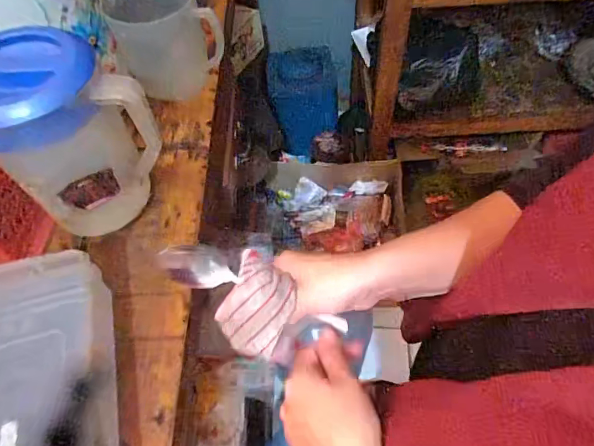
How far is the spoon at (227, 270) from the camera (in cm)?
37.4
